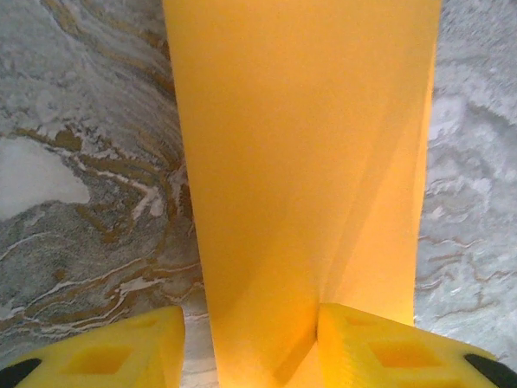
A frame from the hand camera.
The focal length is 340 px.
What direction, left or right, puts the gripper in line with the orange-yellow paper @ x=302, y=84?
right
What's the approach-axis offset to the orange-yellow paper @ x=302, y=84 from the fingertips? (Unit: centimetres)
roughly 1.5 centimetres
